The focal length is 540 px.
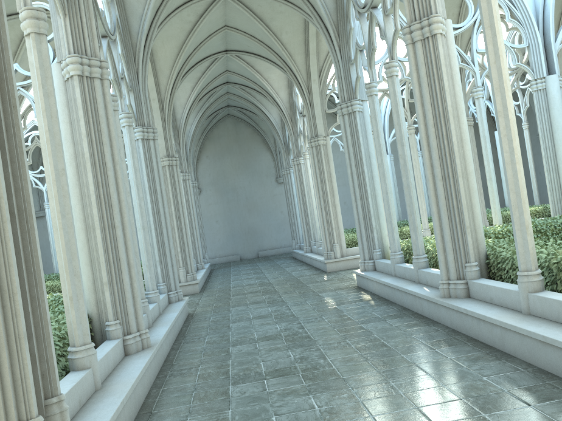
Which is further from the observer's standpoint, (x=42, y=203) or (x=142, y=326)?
(x=42, y=203)

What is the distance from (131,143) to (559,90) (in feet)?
30.7

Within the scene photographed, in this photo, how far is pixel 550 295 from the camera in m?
5.26

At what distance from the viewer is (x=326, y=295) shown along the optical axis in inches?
451

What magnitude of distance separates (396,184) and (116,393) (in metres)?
21.8

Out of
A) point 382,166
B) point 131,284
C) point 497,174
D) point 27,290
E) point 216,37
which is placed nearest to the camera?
point 27,290

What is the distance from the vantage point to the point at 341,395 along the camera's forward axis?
16.5 ft

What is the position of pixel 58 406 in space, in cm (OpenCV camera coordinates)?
(-142, 125, 343)

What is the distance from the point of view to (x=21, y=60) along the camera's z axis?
14.9 metres

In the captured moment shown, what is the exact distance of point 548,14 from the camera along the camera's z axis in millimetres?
12282

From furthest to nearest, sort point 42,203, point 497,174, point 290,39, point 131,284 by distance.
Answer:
point 497,174
point 42,203
point 290,39
point 131,284

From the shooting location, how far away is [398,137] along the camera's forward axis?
8.96 m

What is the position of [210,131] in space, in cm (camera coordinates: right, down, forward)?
(-374, -421, 2881)

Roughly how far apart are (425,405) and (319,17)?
31.1ft

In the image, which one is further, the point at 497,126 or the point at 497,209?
the point at 497,209

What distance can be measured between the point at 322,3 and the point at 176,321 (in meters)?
7.18

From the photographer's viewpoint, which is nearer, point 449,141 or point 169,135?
point 449,141

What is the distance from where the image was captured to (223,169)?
28832mm

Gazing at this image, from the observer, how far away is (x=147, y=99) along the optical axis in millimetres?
11532

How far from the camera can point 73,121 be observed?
6.73m

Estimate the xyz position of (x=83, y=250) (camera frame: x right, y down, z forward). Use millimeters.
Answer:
(-2451, 499, 6726)

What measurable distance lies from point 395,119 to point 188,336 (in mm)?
5030

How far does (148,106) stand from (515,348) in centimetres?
881
